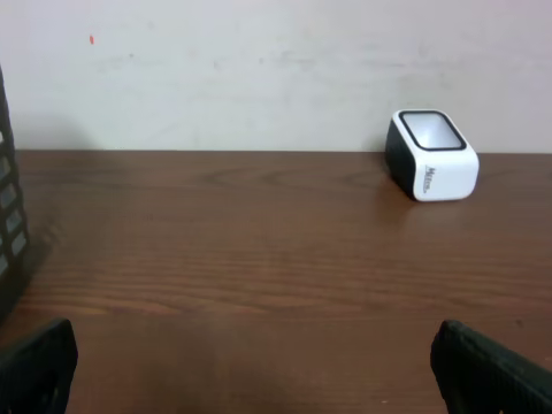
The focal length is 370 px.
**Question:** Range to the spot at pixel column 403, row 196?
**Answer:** around 50.9 cm

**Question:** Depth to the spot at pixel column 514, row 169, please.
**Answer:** around 60.2 cm

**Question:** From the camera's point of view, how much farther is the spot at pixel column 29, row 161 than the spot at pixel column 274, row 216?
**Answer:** around 8.5 cm

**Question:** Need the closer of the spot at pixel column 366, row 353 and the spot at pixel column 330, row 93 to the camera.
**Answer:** the spot at pixel column 366, row 353

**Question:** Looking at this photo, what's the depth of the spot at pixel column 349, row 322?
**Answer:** around 31.7 cm

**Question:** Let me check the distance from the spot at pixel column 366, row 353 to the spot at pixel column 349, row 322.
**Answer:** around 3.1 cm

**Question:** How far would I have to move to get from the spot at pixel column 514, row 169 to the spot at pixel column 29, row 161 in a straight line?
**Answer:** around 74.4 cm

